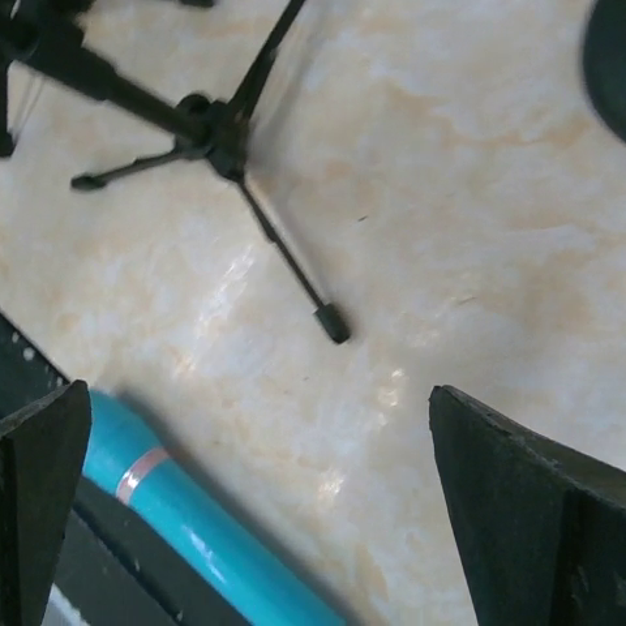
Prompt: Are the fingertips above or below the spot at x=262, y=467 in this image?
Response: The fingertips appear above the spot at x=262, y=467 in the image.

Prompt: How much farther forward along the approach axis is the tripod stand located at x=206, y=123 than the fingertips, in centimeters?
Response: 18.3 cm along the approach axis.

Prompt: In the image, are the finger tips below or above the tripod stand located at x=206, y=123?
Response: The finger tips appear below the tripod stand located at x=206, y=123 in the image.

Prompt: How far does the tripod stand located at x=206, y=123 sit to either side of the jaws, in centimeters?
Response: 3.0 cm to the left to line up with the tripod stand located at x=206, y=123.

